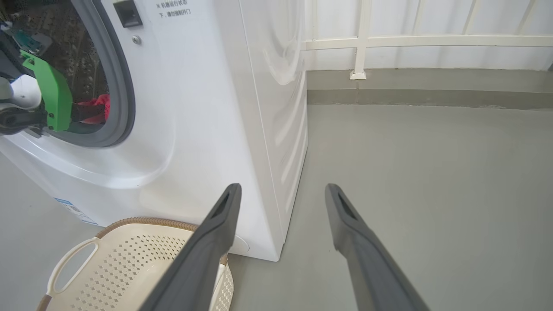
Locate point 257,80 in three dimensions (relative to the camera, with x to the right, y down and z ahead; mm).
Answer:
(-22, -108, 249)

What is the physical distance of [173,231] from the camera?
1.412 ft

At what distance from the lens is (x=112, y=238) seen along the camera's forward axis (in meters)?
0.435

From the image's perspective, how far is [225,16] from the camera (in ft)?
0.566

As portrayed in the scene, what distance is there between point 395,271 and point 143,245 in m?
0.556

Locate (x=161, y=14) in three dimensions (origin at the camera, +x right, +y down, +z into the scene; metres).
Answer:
(-0.094, -0.129, 0.169)

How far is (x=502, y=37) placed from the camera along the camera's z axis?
2.624 feet

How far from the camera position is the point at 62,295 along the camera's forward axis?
1.159 ft

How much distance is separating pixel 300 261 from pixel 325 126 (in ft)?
1.918

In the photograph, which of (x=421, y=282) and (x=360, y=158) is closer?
(x=421, y=282)

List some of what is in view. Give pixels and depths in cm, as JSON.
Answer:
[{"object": "white railing", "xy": [358, 43], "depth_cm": 95.3}, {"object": "basket", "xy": [130, 259], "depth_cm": 47.4}]

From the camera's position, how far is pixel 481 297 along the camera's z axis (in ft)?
1.248

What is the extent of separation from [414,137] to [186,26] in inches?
32.44

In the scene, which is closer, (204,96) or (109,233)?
(204,96)

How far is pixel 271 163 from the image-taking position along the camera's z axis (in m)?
0.334

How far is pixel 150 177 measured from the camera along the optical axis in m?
0.352

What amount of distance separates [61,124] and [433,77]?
127.4 centimetres

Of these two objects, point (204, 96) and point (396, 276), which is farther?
point (204, 96)
